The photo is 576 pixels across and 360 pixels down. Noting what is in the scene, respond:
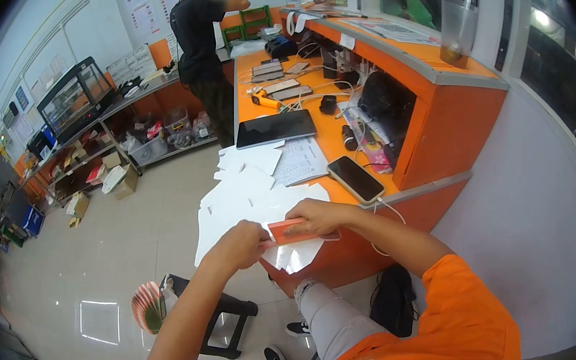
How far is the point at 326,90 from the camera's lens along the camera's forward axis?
84.8 centimetres

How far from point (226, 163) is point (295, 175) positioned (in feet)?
0.699

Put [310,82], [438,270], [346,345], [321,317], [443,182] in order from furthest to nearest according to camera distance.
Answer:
1. [310,82]
2. [321,317]
3. [443,182]
4. [346,345]
5. [438,270]

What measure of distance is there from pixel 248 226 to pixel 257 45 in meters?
1.628

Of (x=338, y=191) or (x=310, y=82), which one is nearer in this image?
(x=338, y=191)

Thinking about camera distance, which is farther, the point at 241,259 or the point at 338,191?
the point at 338,191

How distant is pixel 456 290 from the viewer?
21.4cm

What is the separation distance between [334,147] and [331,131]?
0.077m

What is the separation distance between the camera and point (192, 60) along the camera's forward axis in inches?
39.81

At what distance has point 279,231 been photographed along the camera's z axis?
433mm

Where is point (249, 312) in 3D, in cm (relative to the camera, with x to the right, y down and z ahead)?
(-21.0, 71.1, 99.9)

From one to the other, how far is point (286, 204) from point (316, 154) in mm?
179

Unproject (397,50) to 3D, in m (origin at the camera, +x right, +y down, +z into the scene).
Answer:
(0.217, -0.262, 0.335)

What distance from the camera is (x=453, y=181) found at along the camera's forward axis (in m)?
0.516

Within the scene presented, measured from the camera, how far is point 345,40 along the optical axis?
0.522m

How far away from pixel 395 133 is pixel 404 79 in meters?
0.205

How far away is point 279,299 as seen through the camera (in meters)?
1.094

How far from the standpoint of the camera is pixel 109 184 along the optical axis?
158.1cm

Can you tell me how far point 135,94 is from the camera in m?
1.594

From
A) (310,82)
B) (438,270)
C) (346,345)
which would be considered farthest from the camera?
(310,82)

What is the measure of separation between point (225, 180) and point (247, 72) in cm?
83.4

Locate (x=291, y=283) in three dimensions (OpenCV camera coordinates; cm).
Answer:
(1.3, 40.0, 77.2)
